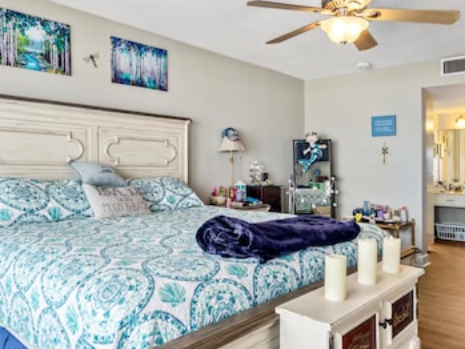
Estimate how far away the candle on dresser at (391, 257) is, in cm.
183.3
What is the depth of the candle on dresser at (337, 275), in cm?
145.4
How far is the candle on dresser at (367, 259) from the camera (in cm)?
164.6
